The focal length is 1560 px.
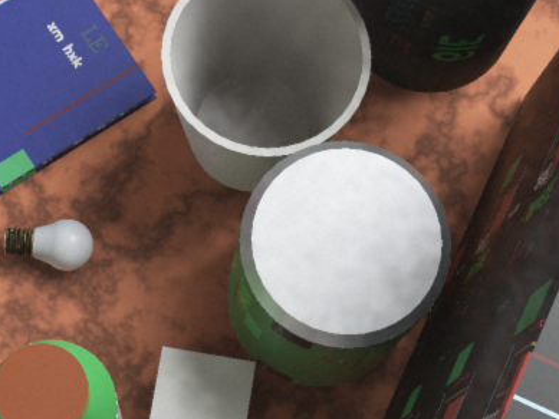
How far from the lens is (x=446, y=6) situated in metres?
0.58

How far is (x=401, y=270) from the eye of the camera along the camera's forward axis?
53.7 centimetres

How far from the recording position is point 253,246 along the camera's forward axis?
535 millimetres

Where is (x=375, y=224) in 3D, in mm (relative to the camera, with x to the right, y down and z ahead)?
(33, 5, 540)

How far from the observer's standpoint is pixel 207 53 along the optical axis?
626 mm

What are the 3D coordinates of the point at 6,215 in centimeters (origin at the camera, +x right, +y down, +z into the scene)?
(-11.3, 0.3, 64.4)

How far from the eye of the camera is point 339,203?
1.776 feet

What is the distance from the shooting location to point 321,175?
21.39 inches

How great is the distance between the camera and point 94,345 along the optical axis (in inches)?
24.94

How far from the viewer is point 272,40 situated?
2.076 feet

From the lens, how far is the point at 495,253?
0.51 m
